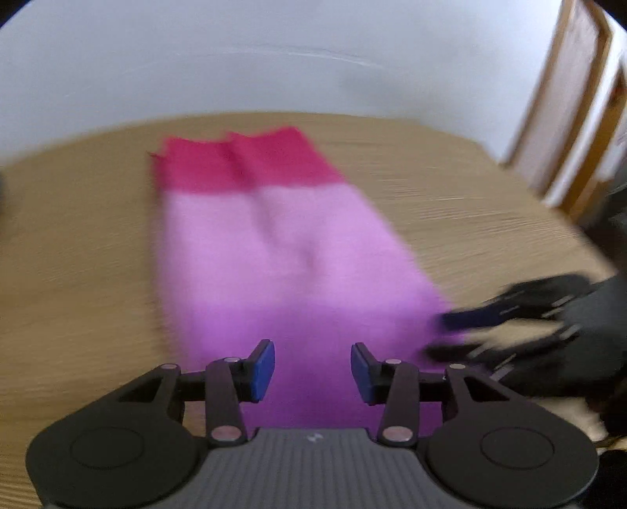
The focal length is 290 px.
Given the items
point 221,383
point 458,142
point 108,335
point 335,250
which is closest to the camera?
point 221,383

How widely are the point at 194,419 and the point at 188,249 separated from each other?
141 mm

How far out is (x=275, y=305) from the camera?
0.710 feet

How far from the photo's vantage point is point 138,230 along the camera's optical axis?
0.263 m

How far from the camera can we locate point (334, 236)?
0.897 ft

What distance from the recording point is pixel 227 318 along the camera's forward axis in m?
0.203

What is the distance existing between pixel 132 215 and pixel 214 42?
43.6 cm

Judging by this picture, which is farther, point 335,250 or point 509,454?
point 335,250

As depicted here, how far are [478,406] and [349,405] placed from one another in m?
0.128

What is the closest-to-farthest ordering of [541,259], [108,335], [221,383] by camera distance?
1. [221,383]
2. [108,335]
3. [541,259]

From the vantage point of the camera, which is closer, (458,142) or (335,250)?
(335,250)

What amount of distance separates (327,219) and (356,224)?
0.101 feet

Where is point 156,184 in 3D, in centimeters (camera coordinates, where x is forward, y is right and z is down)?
(31.8, -19.3, -11.6)

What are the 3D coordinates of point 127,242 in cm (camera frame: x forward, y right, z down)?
(24.9, -18.3, -3.5)

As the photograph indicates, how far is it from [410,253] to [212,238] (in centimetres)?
20.3

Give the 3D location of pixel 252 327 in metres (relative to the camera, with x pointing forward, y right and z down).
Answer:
(0.202, -0.042, 0.035)

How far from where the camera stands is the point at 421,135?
638mm

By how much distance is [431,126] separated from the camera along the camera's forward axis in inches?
31.05

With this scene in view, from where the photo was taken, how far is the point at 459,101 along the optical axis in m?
0.734

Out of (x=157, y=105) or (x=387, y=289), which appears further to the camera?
(x=157, y=105)

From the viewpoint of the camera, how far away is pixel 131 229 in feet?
0.859

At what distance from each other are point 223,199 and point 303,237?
0.097m

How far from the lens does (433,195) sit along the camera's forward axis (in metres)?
0.413
